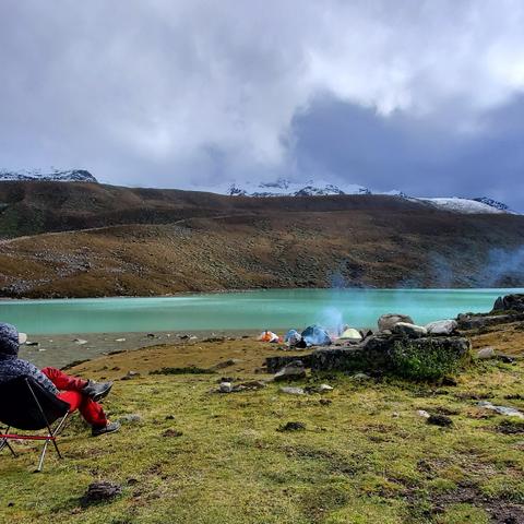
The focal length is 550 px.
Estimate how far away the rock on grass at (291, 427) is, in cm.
746.5
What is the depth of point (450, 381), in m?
10.070
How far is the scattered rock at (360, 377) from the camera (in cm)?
1068.4
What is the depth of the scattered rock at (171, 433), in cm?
746.1
